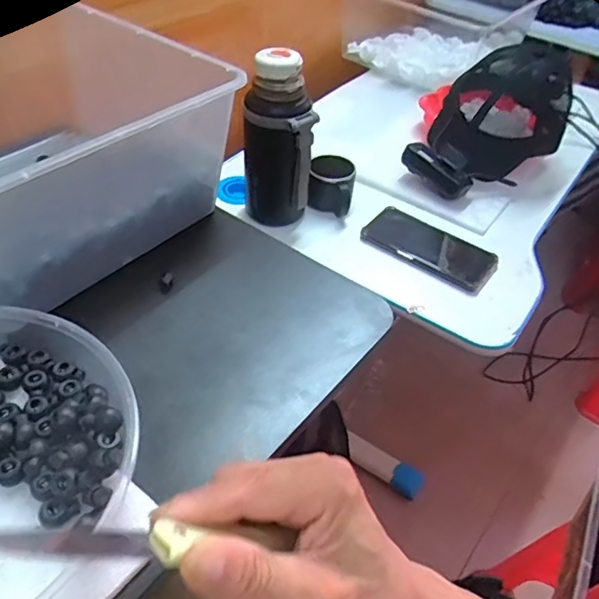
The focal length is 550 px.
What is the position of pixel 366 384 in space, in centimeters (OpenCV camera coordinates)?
(16.8, 21.1, 137.1)

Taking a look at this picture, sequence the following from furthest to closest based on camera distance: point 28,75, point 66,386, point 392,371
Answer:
point 392,371 → point 28,75 → point 66,386

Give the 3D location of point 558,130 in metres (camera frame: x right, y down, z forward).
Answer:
(0.336, -0.219, 0.713)

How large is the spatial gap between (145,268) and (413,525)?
1256mm

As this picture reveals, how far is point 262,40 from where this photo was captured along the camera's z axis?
0.892 meters

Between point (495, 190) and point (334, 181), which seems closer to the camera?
point (334, 181)

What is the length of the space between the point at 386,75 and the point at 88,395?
799mm

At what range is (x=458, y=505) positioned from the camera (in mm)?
1460

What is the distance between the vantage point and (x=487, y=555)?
4.921 feet

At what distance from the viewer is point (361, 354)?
1.489 ft

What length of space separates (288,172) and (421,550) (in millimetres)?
1235

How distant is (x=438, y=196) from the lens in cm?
74.8

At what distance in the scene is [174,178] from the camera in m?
0.498

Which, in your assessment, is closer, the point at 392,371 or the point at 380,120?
the point at 380,120

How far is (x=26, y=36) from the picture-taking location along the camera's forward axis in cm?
62.2

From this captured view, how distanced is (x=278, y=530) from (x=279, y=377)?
0.184 meters

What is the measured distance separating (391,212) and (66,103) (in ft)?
1.380

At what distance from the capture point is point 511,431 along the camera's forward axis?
1349mm

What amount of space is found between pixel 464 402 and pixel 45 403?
1.146m

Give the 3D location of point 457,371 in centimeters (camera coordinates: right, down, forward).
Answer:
(37.8, 17.3, 131.6)

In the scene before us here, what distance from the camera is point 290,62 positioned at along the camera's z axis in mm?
586

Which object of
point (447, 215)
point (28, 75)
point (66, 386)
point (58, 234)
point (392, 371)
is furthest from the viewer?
point (392, 371)

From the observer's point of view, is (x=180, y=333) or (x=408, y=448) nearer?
(x=180, y=333)
